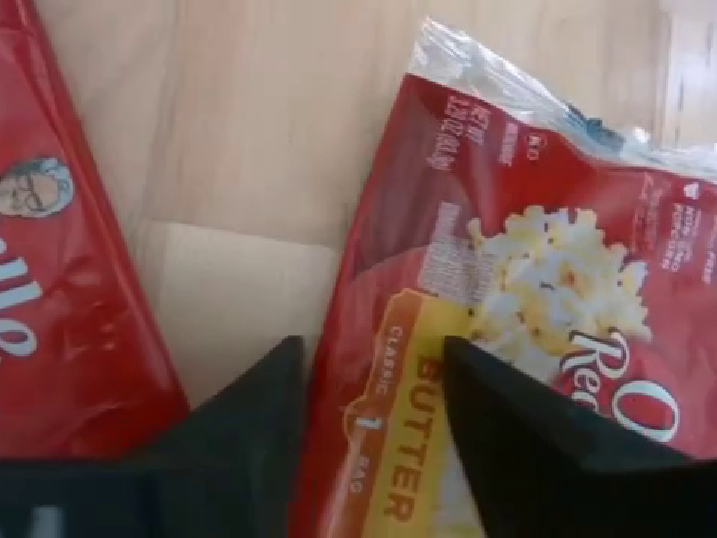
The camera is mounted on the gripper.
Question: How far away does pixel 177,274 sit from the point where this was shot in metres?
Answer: 0.102 m

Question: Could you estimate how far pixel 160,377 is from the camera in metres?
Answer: 0.088 m

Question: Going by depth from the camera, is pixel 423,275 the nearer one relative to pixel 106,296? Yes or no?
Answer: no

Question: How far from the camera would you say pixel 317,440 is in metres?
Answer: 0.101 m

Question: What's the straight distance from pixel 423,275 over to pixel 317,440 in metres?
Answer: 0.042 m

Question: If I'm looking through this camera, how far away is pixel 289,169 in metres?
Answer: 0.113 m

